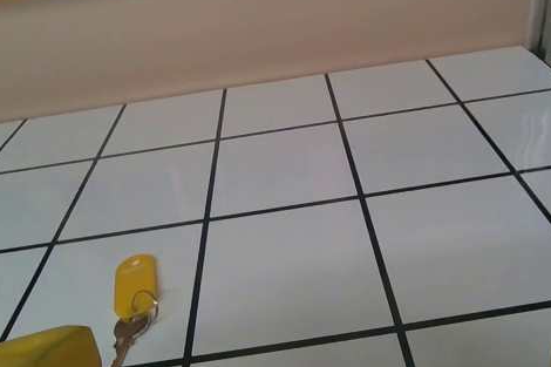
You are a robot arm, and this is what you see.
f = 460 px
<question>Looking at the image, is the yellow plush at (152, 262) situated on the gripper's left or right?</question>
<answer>I don't see a yellow plush.</answer>
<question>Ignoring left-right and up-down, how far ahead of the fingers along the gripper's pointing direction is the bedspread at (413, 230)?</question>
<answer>This photo doesn't show any bedspread.</answer>
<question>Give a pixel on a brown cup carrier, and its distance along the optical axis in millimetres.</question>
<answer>I don't see any brown cup carrier in this image.</answer>
